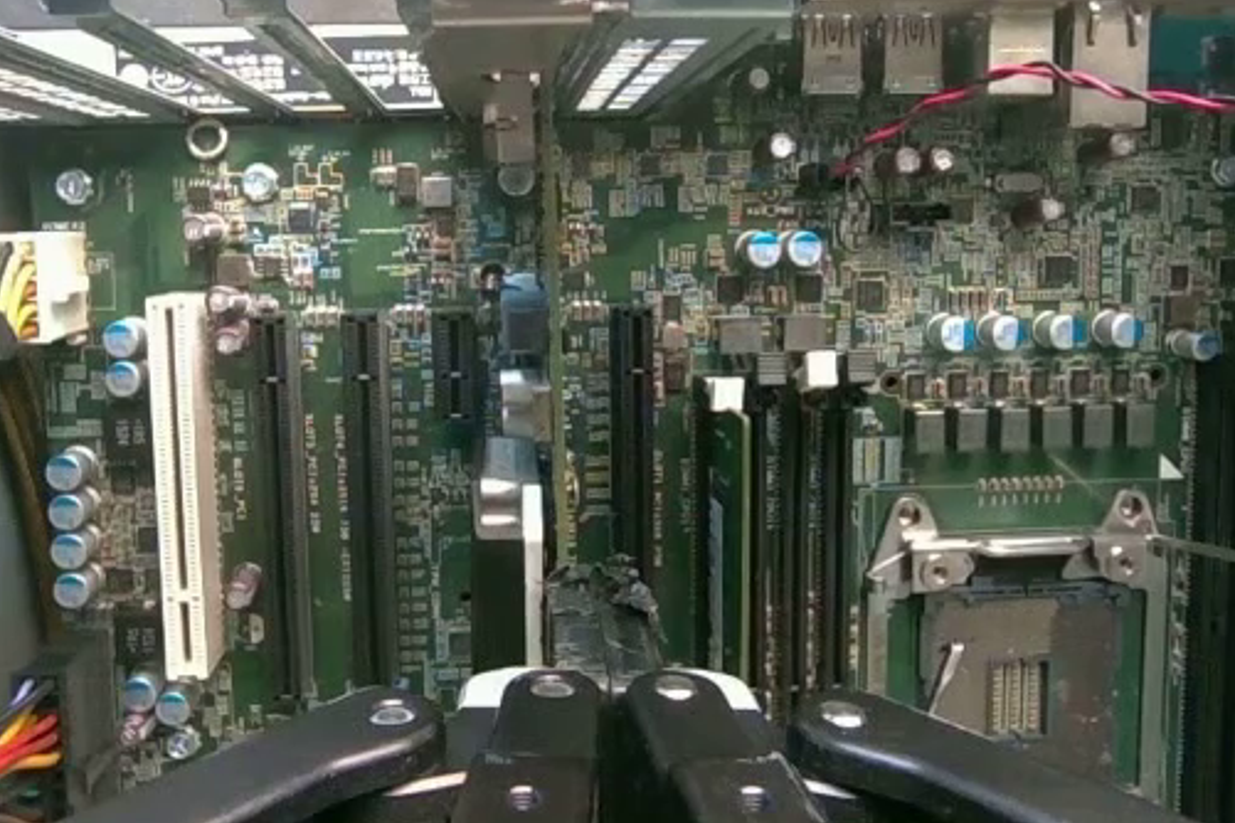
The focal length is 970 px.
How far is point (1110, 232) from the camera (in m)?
0.231
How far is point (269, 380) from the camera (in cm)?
21.8
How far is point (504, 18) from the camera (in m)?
0.115
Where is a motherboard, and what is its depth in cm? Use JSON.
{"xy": [859, 422], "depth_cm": 23.2}
